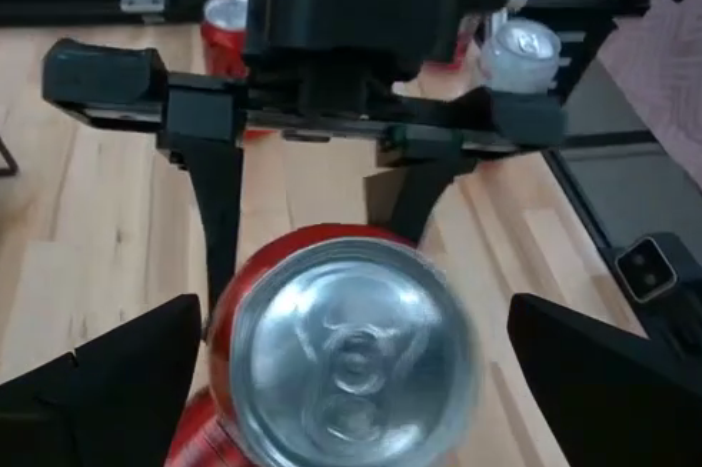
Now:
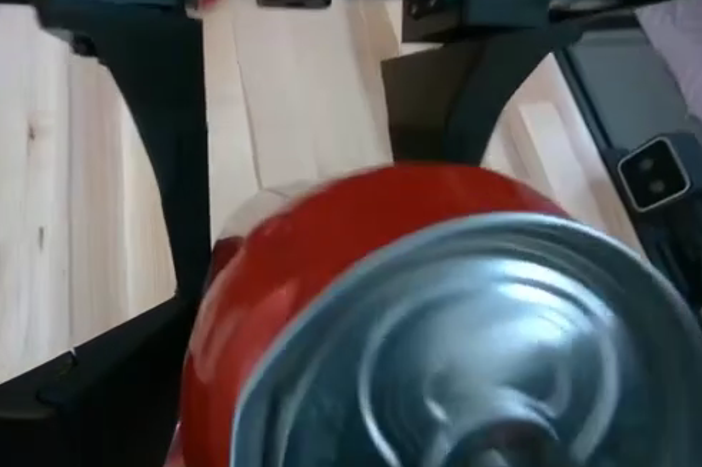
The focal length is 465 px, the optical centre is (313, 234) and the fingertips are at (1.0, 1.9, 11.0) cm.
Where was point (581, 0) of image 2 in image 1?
[491, 145]
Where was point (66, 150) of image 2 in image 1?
[145, 251]
